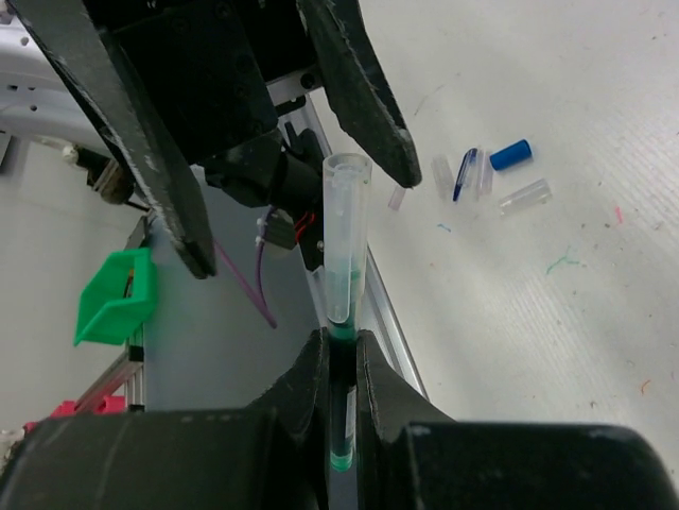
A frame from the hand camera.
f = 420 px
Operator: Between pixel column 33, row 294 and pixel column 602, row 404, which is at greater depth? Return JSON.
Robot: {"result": "pixel column 33, row 294"}
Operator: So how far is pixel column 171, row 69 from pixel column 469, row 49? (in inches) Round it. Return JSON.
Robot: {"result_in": 14}
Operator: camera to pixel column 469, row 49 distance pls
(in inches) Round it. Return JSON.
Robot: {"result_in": 16}
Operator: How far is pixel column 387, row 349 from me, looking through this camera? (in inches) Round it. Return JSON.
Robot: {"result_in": 15}
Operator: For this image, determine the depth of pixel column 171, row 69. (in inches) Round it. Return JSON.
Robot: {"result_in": 6}
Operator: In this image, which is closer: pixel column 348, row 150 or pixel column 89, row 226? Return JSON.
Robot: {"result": "pixel column 348, row 150"}
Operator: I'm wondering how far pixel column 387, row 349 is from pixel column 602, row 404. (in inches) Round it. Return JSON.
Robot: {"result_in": 7}
